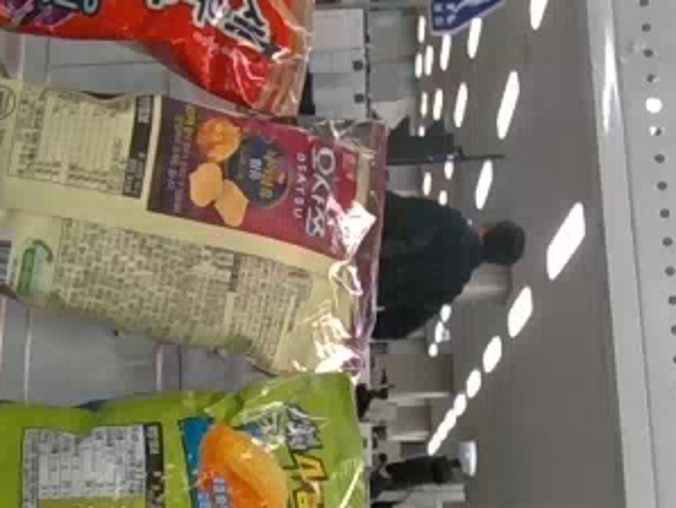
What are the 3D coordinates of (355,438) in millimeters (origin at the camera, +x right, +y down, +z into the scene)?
(8, 96, 459)

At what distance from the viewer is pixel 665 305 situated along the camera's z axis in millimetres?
484

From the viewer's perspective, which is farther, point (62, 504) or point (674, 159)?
point (674, 159)

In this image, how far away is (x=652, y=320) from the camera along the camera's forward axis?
0.48 metres

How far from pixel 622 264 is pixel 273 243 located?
0.19m

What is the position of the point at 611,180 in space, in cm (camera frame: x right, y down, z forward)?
(14.8, -3.9, 50.7)

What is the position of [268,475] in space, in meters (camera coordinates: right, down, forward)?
(-0.034, 0.108, 0.425)

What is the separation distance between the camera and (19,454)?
0.39 metres

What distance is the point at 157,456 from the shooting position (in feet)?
1.34

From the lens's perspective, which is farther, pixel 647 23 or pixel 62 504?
pixel 647 23

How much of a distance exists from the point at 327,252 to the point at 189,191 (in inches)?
3.29

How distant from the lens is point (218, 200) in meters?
0.45

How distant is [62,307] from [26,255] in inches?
1.22

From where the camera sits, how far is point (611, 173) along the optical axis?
0.51 meters

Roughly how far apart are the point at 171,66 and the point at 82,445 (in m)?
0.21

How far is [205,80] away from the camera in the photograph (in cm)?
49.3

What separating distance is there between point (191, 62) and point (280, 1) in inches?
2.74

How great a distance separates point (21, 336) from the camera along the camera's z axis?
0.48 metres

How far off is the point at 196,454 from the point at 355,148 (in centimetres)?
19.3

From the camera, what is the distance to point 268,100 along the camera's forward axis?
1.677 feet
